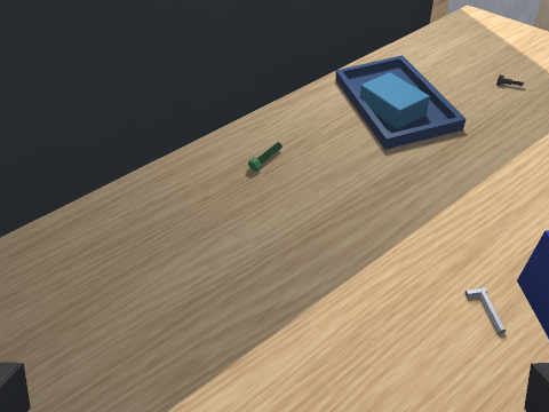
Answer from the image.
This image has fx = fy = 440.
How much distance separates the camera from the tray near <414, 131>?
A. 448mm
B. 228mm
A
Can you tell if the bolt near <263, 157> is more than 300mm away from the camera?
A. No
B. Yes
B
Find the distance between the hex key near <487, 307> and the camera.
A. 319mm
B. 928mm
C. 544mm
A
If I drew a straight line from the bolt near <263, 157> to the tray near <414, 131>, how long would it be?
A. 158mm
B. 87mm
A
Estimate how far from the lens the surface at <380, 349> is.
A. 309mm
B. 142mm
C. 30mm
D. 66mm
A
distance camera the surface at <348, 193>
A. 240mm
B. 720mm
C. 416mm
C
How much distance lies between the surface at <348, 193> and the hex key near <487, 307>, point to point?
A. 155mm
B. 436mm
C. 260mm
D. 732mm
A
Check whether the distance from the camera to the surface at <485, 50> exceeds 800mm.
A. No
B. Yes
A
